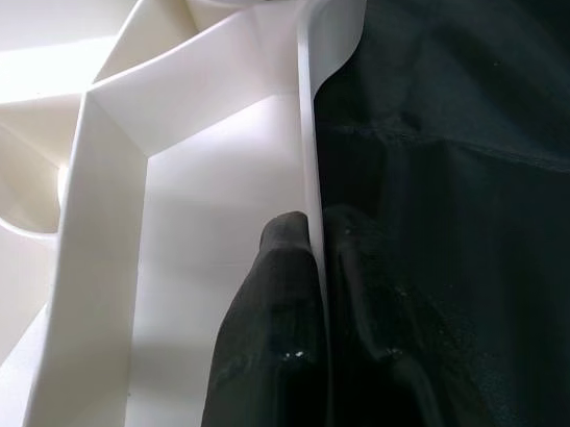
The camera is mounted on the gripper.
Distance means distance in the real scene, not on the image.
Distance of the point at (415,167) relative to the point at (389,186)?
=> 0.4in
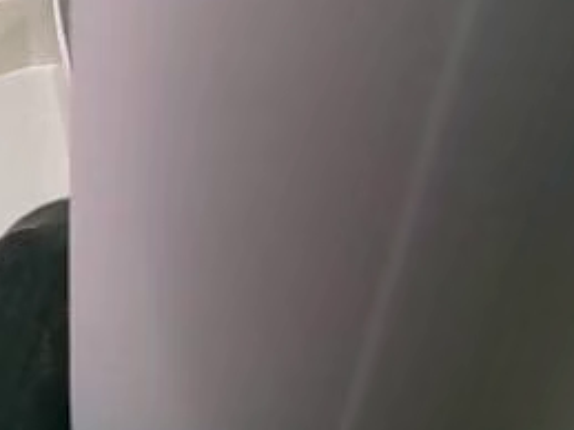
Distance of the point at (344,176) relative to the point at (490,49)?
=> 0.4in
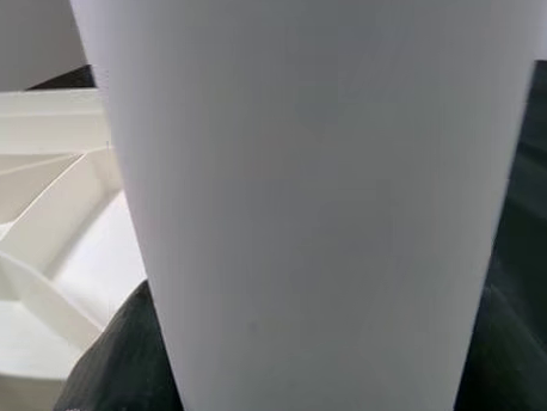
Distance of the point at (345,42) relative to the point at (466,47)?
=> 0.4in
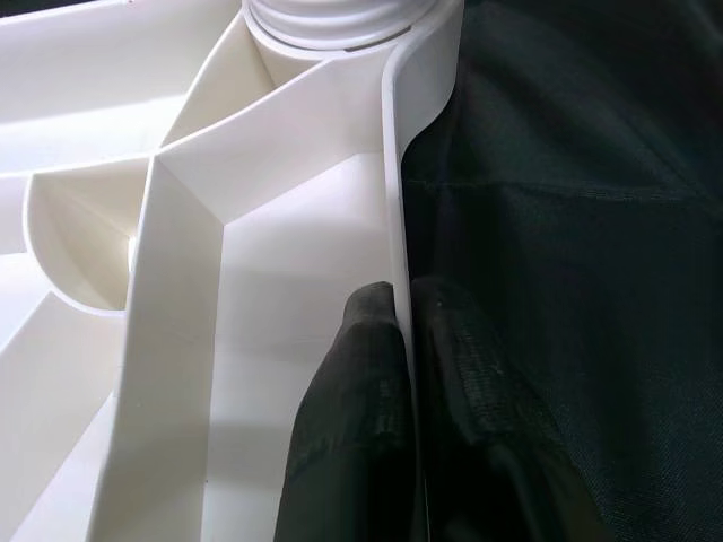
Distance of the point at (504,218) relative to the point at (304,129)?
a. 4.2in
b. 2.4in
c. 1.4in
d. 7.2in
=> b
